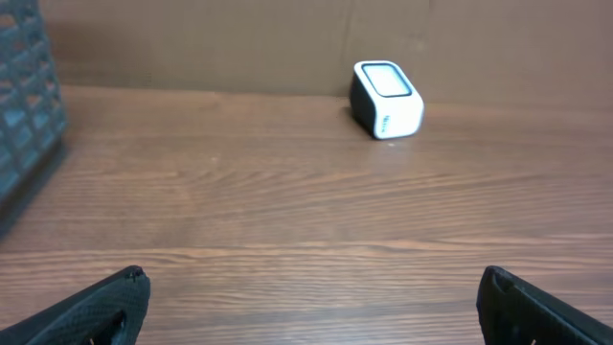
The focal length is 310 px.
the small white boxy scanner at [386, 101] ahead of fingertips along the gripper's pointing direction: 41 centimeters
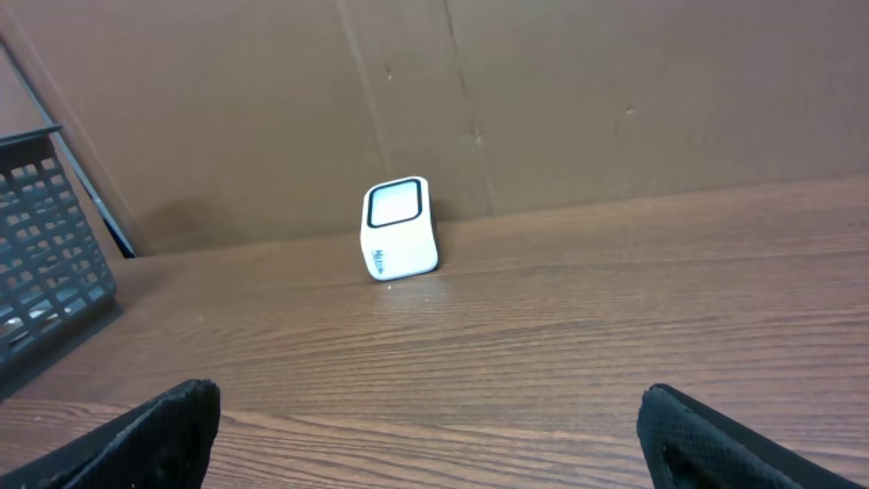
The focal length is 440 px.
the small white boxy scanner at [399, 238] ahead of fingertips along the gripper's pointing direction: 41 centimeters
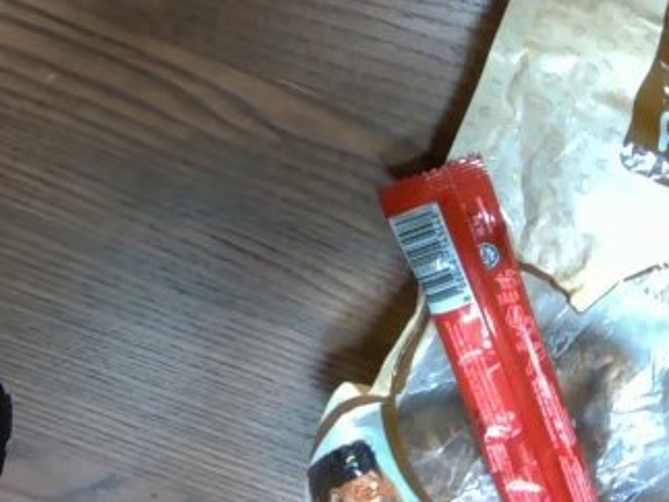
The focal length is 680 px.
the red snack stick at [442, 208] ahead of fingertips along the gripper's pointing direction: 10 centimeters
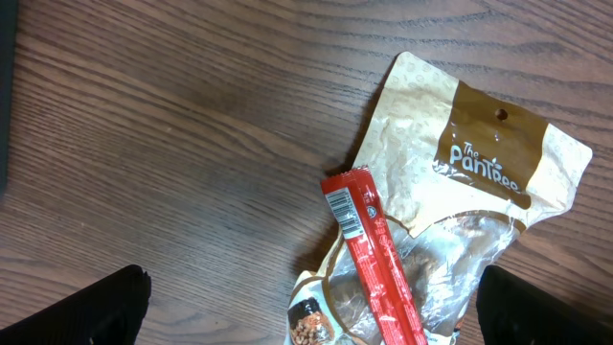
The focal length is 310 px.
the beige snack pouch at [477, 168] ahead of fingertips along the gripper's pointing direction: 10 centimeters
